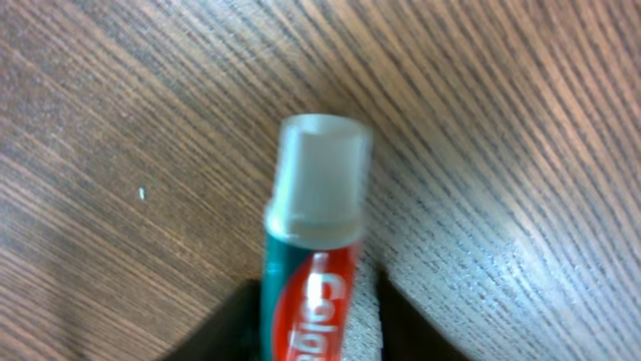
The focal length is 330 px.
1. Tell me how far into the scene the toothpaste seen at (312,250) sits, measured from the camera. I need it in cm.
7.5 centimetres.
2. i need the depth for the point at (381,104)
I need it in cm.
7.6 centimetres.
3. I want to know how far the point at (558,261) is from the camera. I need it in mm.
94 millimetres.
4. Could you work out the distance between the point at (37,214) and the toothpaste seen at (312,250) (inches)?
3.0 inches.
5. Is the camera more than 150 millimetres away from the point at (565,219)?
No.
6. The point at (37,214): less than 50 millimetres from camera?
No.
